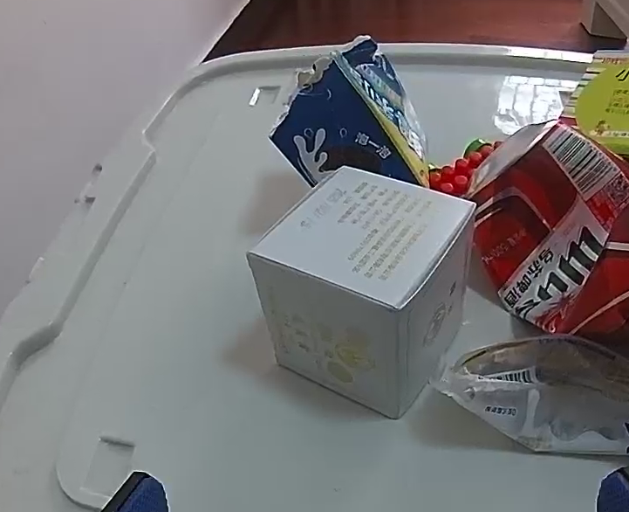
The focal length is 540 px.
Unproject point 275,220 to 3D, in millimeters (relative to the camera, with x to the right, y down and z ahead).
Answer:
(-21, -19, 289)

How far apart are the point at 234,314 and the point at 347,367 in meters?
0.076

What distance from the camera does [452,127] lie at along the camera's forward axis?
0.333m

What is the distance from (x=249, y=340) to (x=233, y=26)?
4.100 ft

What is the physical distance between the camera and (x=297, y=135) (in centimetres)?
24.1

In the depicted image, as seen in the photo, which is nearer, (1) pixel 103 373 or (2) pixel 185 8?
(1) pixel 103 373

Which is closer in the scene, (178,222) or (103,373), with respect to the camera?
(103,373)

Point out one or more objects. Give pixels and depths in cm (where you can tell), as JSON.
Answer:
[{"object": "crushed red can", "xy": [626, 253], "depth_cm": 14.7}, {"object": "white plastic table", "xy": [295, 507], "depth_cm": 17.4}, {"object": "flat clear wrapper", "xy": [583, 397]}, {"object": "torn blue carton", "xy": [352, 127], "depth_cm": 23.7}, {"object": "white cube box", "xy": [360, 275], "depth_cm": 16.6}]

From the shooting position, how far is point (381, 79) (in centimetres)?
25.2

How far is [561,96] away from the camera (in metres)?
0.351

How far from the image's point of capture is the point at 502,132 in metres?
0.325

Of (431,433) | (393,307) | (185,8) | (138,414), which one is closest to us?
(393,307)

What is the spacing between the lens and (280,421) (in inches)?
7.91

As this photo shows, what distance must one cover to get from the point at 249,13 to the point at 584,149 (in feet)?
4.503

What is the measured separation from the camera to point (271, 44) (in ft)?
4.631

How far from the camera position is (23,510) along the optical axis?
0.185m

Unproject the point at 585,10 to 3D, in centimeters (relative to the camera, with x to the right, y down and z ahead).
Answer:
(74.0, -73.4, 129.2)

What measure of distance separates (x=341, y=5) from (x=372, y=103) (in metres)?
1.531
